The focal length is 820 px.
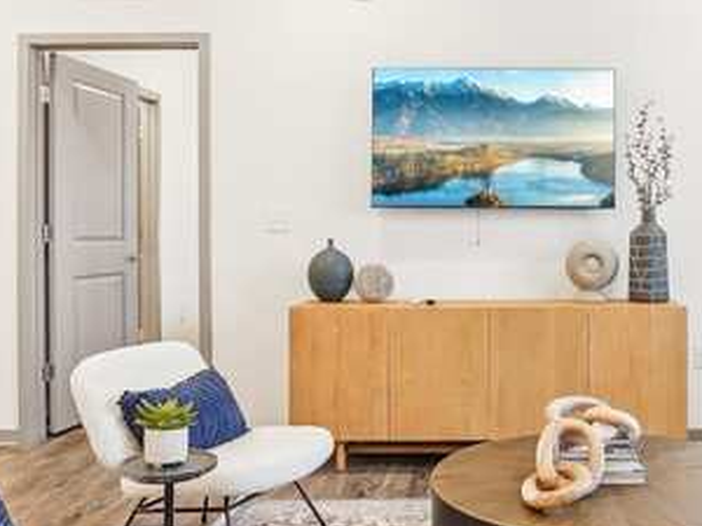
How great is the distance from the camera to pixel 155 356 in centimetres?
320

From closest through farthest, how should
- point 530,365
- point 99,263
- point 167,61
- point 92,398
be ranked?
point 92,398 < point 530,365 < point 99,263 < point 167,61

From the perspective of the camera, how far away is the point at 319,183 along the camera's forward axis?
4463 mm

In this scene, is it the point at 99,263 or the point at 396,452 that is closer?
the point at 396,452

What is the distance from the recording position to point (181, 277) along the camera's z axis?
21.9 ft

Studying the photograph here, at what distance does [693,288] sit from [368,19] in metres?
2.26

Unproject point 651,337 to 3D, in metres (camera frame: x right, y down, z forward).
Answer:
(1.43, 0.36, 3.71)

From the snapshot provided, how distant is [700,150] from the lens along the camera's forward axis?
4062mm

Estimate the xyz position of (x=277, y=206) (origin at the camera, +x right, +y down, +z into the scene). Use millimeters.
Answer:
(-370, -302, 4499)

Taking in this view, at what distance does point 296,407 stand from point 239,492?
1223 mm

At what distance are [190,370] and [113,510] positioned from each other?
78cm

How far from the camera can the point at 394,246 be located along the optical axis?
14.4 feet

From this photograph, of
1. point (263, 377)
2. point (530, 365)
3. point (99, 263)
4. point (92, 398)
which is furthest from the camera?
point (99, 263)

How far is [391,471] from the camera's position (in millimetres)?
3987

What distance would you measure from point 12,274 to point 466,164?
248 cm

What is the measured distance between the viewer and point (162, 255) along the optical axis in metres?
6.54

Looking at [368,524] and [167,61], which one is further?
[167,61]

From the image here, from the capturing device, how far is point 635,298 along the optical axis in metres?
3.87

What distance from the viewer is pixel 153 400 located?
2.91 m

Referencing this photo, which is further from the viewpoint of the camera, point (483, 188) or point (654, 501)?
point (483, 188)

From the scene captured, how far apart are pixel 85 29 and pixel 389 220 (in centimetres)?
191

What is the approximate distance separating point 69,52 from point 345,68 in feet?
5.51

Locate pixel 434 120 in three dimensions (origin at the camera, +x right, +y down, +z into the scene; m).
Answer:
(0.44, -0.75, 4.25)
